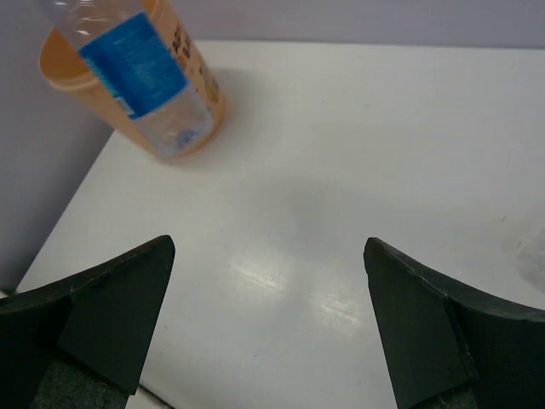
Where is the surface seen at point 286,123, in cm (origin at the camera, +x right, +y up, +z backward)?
(1.2, 14.4, -61.8)

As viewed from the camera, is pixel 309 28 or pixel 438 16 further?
pixel 309 28

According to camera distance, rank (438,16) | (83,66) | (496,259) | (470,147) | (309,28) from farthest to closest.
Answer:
(309,28)
(83,66)
(438,16)
(470,147)
(496,259)

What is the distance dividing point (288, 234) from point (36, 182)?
58.0 centimetres

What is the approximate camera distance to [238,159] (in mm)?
623

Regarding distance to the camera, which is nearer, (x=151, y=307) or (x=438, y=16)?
(x=151, y=307)

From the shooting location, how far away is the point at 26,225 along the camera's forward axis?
28.33 inches

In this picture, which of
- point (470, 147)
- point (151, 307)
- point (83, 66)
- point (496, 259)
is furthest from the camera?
point (83, 66)

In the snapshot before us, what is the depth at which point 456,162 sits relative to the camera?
483 mm

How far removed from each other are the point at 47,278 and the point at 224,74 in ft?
1.84

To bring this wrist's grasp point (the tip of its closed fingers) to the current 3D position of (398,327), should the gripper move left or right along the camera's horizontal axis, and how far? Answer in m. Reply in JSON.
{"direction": "right", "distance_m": 0.044}

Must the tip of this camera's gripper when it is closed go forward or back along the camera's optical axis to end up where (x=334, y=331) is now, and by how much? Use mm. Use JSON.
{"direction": "forward", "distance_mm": 297}

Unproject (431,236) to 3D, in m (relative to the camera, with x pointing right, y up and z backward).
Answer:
(0.206, -0.047, -0.453)

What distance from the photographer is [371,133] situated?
55.0 centimetres

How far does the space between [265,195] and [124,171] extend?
13.67 inches

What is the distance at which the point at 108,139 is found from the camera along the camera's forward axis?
0.84 m

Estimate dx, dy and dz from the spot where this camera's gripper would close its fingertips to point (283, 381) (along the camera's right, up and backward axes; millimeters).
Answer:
(11, -220, -293)

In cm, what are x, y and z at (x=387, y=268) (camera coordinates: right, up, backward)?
(3.7, -2.3, -11.6)

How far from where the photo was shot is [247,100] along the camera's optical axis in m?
0.68

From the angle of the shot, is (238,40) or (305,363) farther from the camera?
(238,40)

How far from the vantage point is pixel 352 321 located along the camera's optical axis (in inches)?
17.47

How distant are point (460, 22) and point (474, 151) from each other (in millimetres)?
216

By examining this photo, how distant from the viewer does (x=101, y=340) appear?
9.3 cm

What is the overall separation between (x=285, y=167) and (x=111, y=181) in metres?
0.40

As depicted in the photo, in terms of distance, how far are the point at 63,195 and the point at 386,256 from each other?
85.0 centimetres

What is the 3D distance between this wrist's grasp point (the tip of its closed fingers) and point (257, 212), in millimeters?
414

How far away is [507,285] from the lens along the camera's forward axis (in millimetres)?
401
